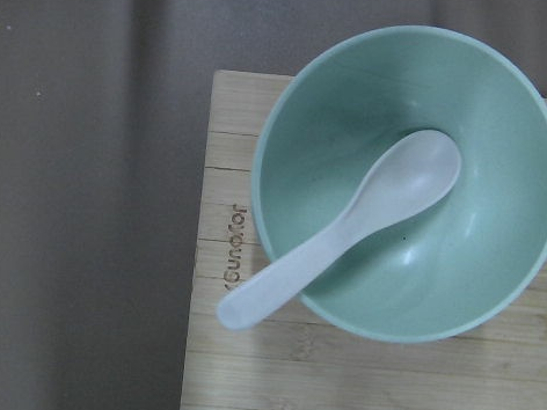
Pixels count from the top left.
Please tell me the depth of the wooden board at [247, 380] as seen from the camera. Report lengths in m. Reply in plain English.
The camera sees the wooden board at [247, 380] at a depth of 0.322 m.

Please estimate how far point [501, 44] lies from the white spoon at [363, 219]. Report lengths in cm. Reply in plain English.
The vector from point [501, 44] to the white spoon at [363, 219] has a length of 19.2 cm.

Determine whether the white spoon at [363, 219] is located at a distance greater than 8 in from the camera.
Yes.

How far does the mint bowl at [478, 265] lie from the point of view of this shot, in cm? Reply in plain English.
From the viewpoint of this photo, the mint bowl at [478, 265] is 25.9 cm away.

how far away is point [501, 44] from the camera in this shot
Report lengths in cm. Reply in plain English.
Seen from the camera, point [501, 44] lies at a depth of 35.9 cm.

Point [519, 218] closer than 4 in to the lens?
No.

